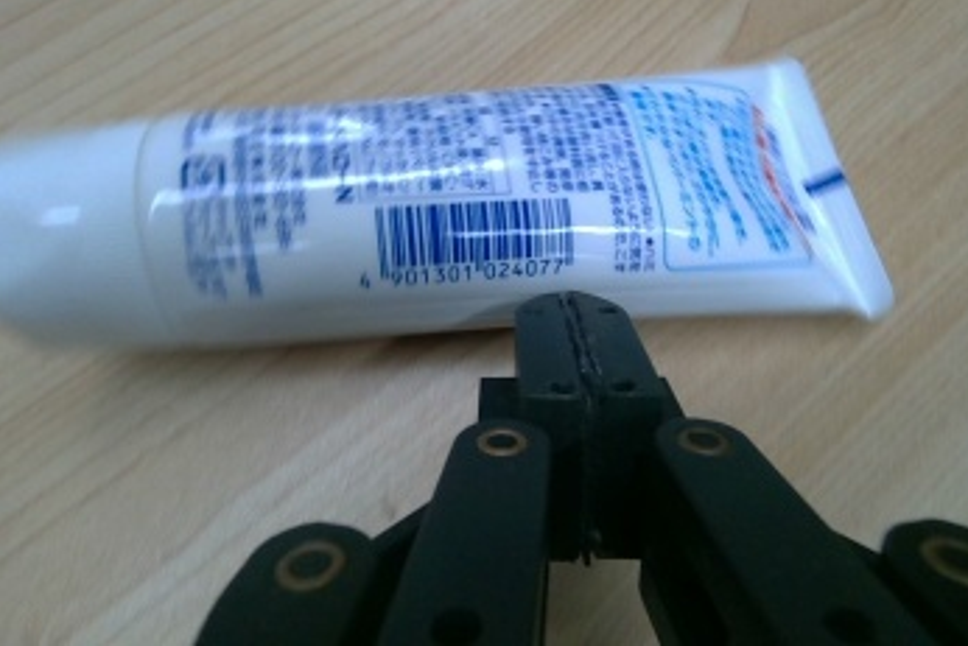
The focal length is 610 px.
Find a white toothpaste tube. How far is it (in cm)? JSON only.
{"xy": [342, 219], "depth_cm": 10.2}
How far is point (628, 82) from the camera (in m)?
0.124
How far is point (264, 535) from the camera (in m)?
0.111
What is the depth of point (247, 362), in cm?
12.1
